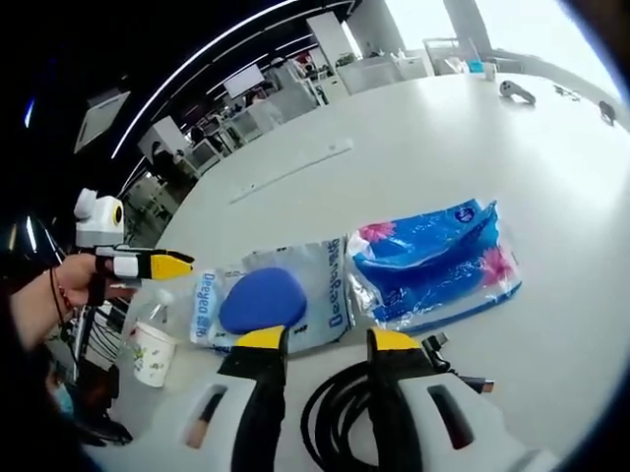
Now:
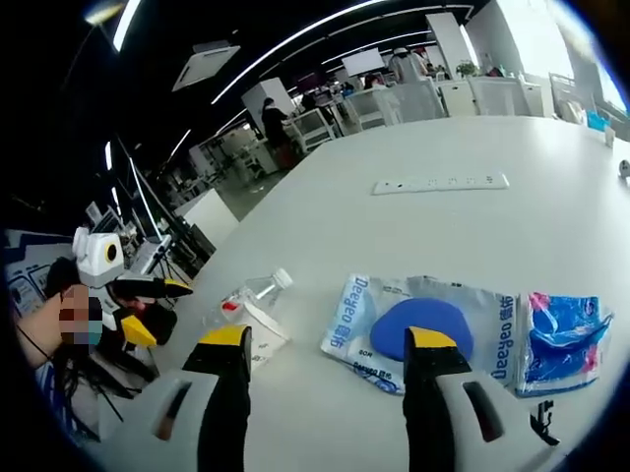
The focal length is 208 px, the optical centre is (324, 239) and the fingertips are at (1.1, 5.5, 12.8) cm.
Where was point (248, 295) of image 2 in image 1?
[141, 317]
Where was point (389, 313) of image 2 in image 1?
[230, 294]
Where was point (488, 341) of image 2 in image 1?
[322, 291]
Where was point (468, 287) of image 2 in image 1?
[293, 247]
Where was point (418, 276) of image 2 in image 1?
[249, 254]
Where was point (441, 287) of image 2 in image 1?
[269, 256]
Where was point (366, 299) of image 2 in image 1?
[215, 289]
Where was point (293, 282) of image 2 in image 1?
[173, 297]
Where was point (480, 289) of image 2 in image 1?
[304, 244]
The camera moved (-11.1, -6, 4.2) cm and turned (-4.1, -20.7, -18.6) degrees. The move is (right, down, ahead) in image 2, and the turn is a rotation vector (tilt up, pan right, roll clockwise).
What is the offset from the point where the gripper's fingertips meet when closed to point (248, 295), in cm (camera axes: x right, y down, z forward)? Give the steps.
In image 1: (141, 317)
Lens distortion: significant, but it mostly cancels in the depth
With the camera's turn undone = (141, 317) rotated by (4.1, 20.7, 18.6) degrees = (237, 248)
Shift in y = 248 - 295 = -47 px
Pixels from centre = 248 - 239 = 9 px
Depth = (focal length · move down - pixels from centre · move ahead) / shift = (208 · (-6) - 9 · 4.2) / (-47) = (-1248 - 37.8) / (-47) = -1285.8 / (-47) = 27.4 cm
Right of the camera ≈ -10.8 cm
Down from the camera ≈ 8.0 cm
From the fingertips = (right, down, depth) - fingertips = (-10.8, 8.0, 27.4) - (1.1, 5.5, 12.8) = (-11.9, 2.5, 14.6) cm
Would the fingertips close on that exact spot? no
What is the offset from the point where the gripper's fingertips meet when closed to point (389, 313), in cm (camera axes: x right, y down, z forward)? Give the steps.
In image 1: (230, 294)
Lens distortion: too large to triangulate
Depth by eye ≈ 21.5 cm
Right of the camera ≈ 7.2 cm
Down from the camera ≈ 8.3 cm
From the fingertips = (right, down, depth) - fingertips = (7.2, 8.3, 21.5) - (1.1, 5.5, 12.8) = (6.1, 2.8, 8.7) cm
Would the fingertips close on that exact spot? no
